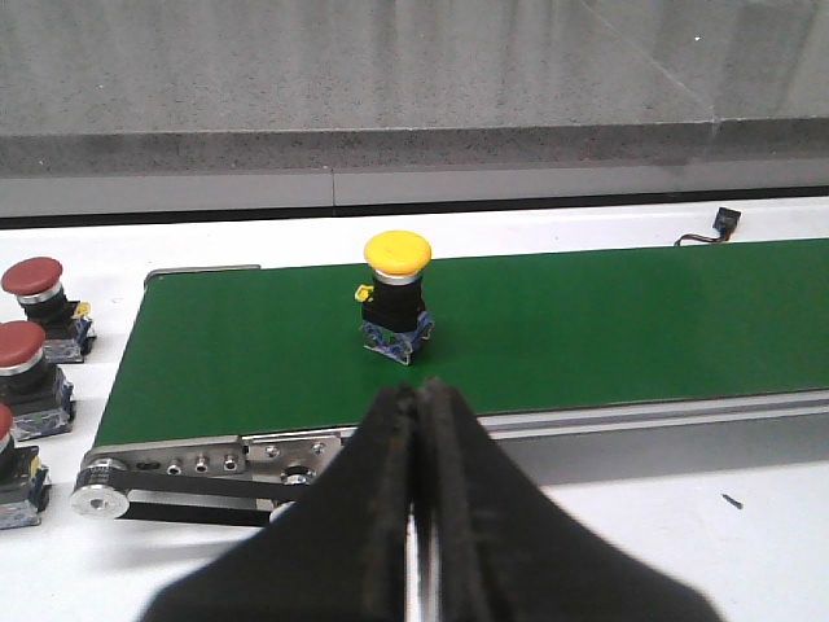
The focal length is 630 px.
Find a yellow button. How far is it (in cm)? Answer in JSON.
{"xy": [398, 253], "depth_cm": 34.2}
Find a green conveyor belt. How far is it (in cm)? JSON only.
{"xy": [246, 350], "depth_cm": 38.9}
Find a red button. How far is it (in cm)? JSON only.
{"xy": [30, 277], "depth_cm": 42.8}
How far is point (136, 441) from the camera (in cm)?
33.3
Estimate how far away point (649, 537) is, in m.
0.374
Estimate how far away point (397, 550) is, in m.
0.067
